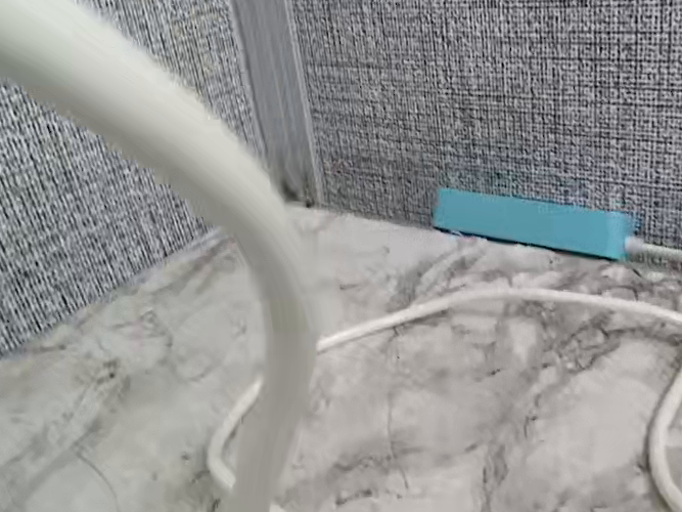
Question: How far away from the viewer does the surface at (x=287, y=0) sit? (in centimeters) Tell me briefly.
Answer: From the viewpoint of this photo, the surface at (x=287, y=0) is 60.2 centimeters away.

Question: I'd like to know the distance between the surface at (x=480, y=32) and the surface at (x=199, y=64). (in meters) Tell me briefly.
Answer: The distance of the surface at (x=480, y=32) from the surface at (x=199, y=64) is about 0.241 meters.

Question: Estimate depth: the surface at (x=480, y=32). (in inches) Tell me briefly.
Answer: The surface at (x=480, y=32) lies at roughly 19.9 inches from the camera.

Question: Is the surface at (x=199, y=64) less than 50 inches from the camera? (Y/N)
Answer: Y

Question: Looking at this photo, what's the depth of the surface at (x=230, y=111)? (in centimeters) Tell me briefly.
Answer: Measured from the camera, the surface at (x=230, y=111) is 62.4 centimeters away.

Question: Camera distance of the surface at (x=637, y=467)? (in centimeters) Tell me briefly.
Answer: Looking through the camera, the surface at (x=637, y=467) is about 29.3 centimeters away.

